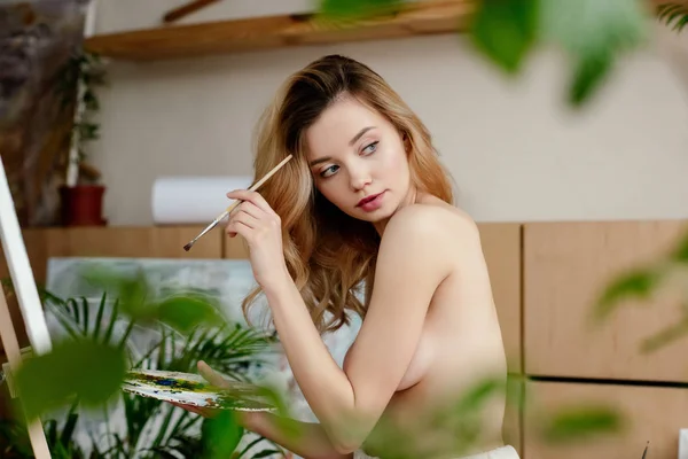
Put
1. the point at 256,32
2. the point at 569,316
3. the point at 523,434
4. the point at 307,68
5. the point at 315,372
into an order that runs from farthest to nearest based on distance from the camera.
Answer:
the point at 256,32 > the point at 569,316 > the point at 307,68 > the point at 315,372 > the point at 523,434

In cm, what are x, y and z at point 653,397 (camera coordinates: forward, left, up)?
(225, -75, -41)

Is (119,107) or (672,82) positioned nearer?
(672,82)

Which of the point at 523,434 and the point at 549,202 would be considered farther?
the point at 549,202

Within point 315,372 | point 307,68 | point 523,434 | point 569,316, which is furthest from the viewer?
point 569,316

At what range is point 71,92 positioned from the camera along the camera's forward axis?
10.4ft

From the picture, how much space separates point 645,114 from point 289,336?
71.2 inches

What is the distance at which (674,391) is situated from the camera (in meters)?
2.23

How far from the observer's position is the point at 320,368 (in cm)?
109

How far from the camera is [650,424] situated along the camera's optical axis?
225 cm

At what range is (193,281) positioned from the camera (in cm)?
269

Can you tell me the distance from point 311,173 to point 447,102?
151 cm

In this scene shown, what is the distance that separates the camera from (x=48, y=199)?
3.20m

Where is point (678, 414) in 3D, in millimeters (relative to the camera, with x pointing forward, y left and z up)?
(2227, -802, -444)

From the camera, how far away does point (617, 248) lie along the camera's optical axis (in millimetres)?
2322

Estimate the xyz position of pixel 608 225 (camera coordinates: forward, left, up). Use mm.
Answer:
(2324, -662, 10)

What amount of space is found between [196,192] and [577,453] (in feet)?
8.48

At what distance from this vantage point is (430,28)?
8.91 ft

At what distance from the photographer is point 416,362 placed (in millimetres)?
1184

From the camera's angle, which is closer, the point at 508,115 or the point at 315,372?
the point at 315,372

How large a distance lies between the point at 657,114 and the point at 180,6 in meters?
1.60

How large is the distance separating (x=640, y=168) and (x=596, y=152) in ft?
0.42

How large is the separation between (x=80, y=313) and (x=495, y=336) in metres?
1.91
